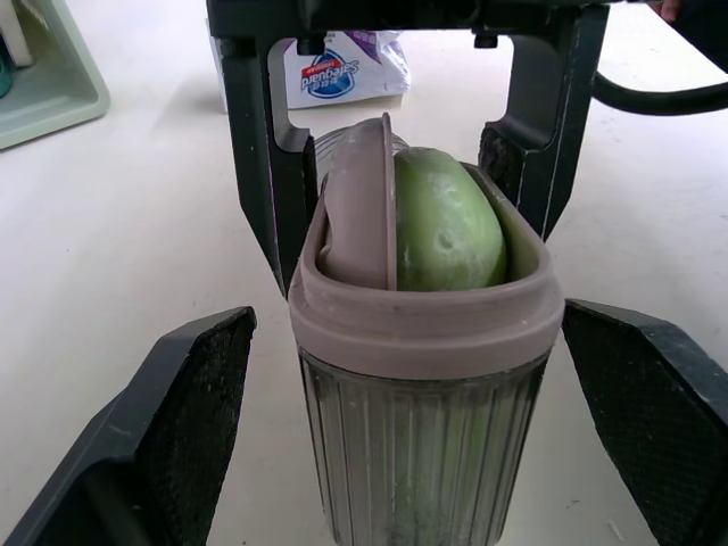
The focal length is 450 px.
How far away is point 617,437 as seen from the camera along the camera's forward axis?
0.245 feet

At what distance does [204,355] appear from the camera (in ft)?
0.242

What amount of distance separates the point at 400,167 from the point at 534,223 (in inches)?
1.61

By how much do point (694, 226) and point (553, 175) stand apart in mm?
136

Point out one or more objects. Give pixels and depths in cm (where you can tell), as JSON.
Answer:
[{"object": "clear ribbed soap case", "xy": [421, 387]}, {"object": "taupe lid", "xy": [361, 220], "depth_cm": 6.8}]

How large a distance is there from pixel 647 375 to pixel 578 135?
1.99 inches

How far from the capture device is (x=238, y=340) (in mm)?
91

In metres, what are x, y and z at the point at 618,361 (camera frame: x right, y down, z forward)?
(0.042, 0.014, 0.075)

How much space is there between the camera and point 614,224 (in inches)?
7.55

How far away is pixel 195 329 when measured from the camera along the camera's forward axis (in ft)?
0.264

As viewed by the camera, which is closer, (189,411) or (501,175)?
(189,411)

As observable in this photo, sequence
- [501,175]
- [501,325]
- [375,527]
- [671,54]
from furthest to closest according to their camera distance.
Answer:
[671,54], [501,175], [375,527], [501,325]

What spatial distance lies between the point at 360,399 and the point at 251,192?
0.051m

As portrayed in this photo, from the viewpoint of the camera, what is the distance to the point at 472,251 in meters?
0.068

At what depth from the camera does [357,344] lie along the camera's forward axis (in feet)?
0.197

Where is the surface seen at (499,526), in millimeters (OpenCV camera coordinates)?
(27, 51, 92)

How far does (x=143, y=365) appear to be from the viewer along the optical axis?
6.8 centimetres

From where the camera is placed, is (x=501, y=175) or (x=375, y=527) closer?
(x=375, y=527)
